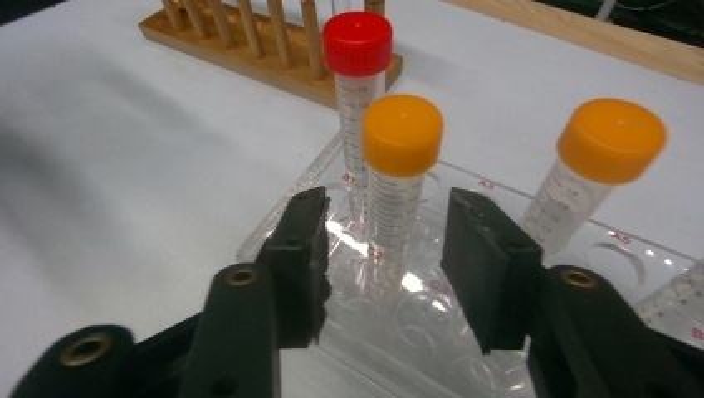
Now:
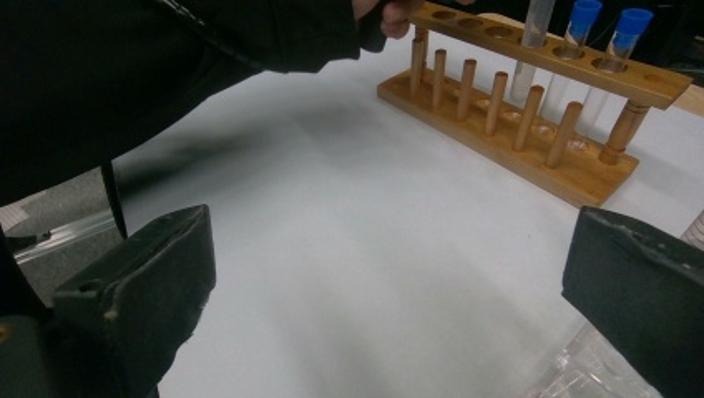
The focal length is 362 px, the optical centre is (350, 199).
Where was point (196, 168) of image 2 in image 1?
out of view
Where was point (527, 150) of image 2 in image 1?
[295, 65]
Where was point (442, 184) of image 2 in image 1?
[212, 121]
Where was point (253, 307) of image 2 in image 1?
out of view
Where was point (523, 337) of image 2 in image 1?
hidden
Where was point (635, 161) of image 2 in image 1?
[399, 58]
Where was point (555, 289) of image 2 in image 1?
hidden
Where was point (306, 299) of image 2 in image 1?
[40, 288]
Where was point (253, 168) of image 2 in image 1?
out of view
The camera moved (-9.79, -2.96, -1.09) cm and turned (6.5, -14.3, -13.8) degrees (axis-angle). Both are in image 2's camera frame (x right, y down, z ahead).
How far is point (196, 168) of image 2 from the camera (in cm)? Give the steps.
Same point in image 1: out of view, so can't triangulate
Depth by eye ≈ 34.3 cm
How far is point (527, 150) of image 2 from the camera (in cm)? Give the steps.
Same point in image 1: (295, 65)
Lens distortion: small
Corrected for the turn = (295, 65) rotated by (-6.5, 14.3, 13.8) degrees = (413, 111)
Shift in x = 413 − 527 = -114 px
Pixels from centre = 413 − 350 = 63 px
Depth = (focal length × move right − pixels from centre × move ahead) ÷ shift = (362 × (-9.79) − 63 × (-1.09)) ÷ (-114) = (-3543.98 − (-68.67)) ÷ (-114) = -3475.31 ÷ (-114) = 30.5 cm
